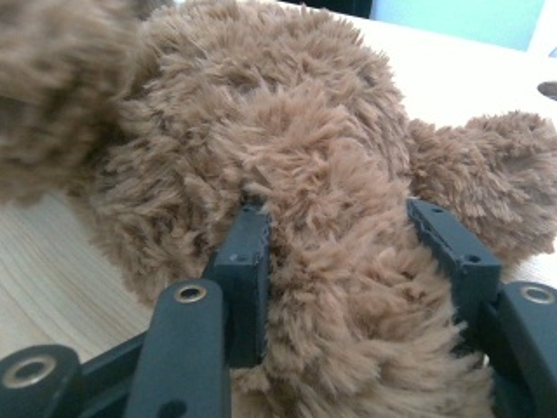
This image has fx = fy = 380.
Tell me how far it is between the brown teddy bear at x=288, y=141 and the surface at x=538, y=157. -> I'd say 4.1 in.
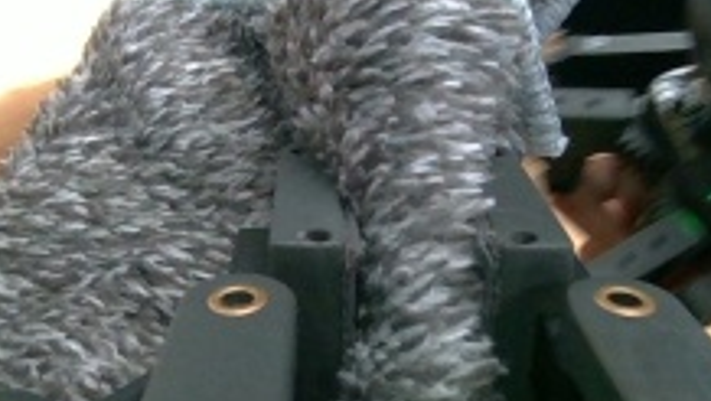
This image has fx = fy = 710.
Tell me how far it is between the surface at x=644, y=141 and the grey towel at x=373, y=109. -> I'd say 5.0 in.
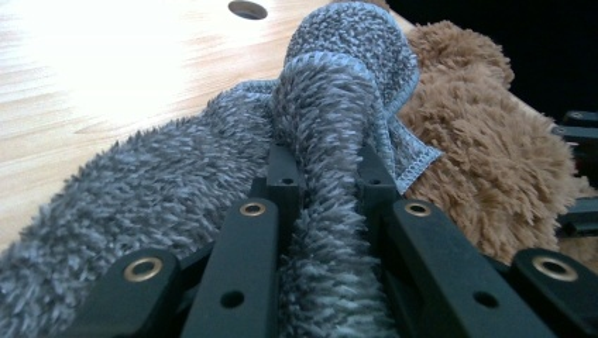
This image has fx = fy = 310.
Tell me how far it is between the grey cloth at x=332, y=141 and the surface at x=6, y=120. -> I'd say 9.3 in.
